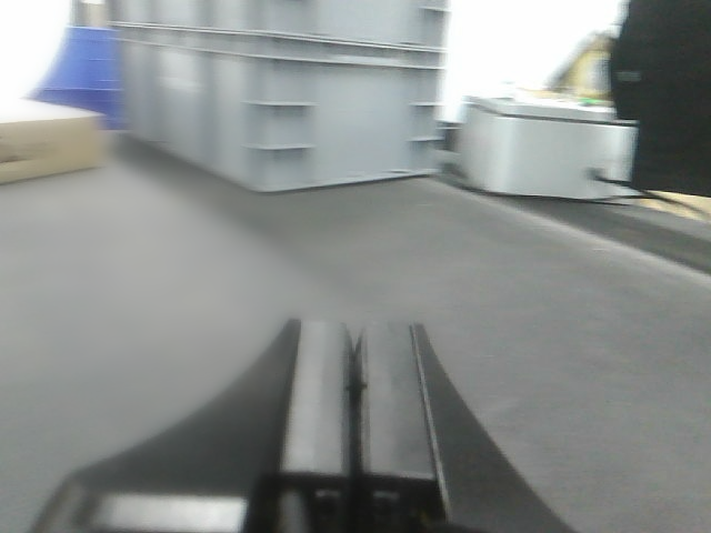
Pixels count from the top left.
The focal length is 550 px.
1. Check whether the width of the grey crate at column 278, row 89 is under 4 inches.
No
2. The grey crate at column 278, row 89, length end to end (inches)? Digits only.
24.6
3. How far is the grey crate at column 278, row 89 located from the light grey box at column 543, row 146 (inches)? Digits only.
17.5
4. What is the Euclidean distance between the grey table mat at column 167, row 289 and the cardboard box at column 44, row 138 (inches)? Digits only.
18.8
